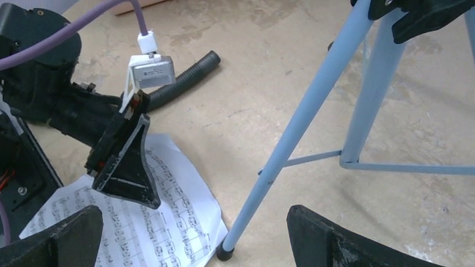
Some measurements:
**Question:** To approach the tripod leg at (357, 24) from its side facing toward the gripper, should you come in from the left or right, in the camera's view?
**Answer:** left

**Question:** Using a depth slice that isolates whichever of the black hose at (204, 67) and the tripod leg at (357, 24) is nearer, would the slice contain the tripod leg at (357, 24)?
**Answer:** yes

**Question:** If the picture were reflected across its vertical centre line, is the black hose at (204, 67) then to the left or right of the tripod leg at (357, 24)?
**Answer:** right

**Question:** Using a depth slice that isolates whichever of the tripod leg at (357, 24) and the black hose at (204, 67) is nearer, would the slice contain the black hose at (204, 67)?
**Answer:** no

